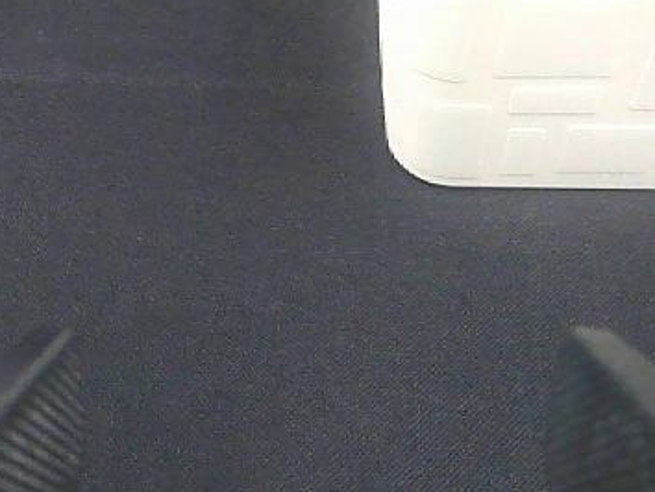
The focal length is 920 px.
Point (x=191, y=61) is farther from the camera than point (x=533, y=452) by 11.9 cm.
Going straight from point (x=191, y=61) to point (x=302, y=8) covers 7.3 cm.
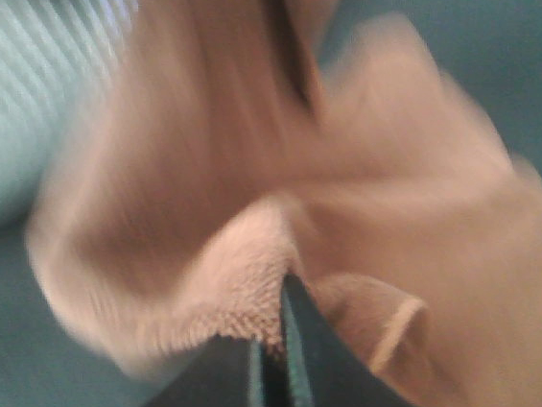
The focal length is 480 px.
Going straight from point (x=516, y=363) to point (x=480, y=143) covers 14.8 cm.
